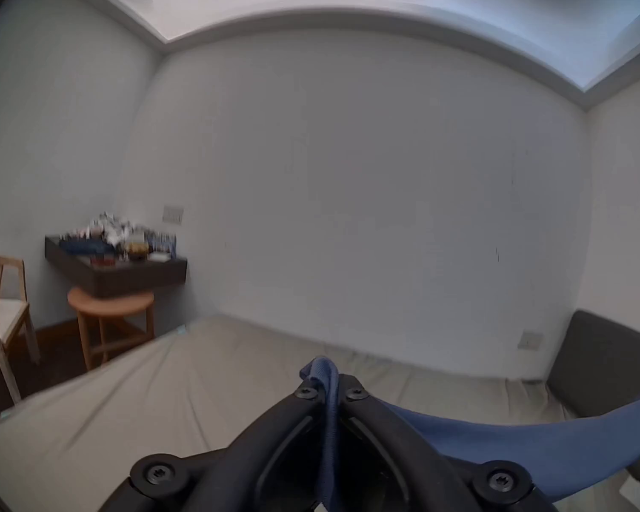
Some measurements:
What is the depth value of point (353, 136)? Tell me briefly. About 1.09 metres.
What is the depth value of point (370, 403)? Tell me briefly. About 0.08 metres.
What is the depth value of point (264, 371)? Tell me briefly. About 0.82 metres.
